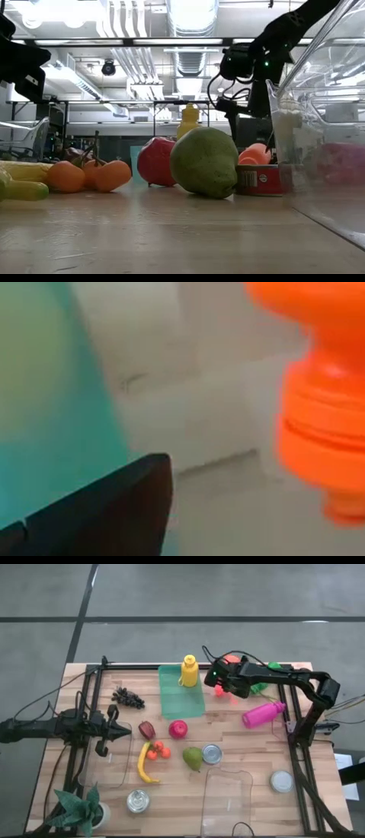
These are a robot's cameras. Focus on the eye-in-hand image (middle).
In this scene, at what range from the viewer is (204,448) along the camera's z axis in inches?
7.93

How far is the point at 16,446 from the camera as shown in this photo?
0.17 metres

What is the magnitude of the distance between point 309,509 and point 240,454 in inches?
1.25

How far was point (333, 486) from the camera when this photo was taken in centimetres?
13.4

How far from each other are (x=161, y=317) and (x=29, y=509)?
85mm

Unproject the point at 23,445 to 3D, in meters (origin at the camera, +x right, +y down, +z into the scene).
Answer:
(-0.045, 0.007, 0.170)

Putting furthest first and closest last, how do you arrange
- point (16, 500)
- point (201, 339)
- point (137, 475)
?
1. point (201, 339)
2. point (16, 500)
3. point (137, 475)

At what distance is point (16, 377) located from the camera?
182 millimetres

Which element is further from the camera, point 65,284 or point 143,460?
point 65,284

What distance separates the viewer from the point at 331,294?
4.49 inches

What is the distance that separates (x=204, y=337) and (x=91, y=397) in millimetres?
48

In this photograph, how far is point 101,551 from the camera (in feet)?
0.27

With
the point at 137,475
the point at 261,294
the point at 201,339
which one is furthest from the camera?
the point at 201,339

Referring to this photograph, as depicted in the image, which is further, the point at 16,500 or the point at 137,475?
the point at 16,500

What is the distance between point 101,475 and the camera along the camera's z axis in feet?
0.64

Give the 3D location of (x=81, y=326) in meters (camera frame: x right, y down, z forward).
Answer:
(-0.038, -0.037, 0.222)

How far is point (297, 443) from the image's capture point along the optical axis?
0.450 feet

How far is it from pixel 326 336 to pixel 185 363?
0.274 feet

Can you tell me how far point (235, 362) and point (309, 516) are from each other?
61mm

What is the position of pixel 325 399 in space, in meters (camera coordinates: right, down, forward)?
(0.036, -0.005, 0.130)

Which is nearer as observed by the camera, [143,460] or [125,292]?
[143,460]

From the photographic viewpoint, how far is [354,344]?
12.3 centimetres

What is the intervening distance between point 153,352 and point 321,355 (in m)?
0.09
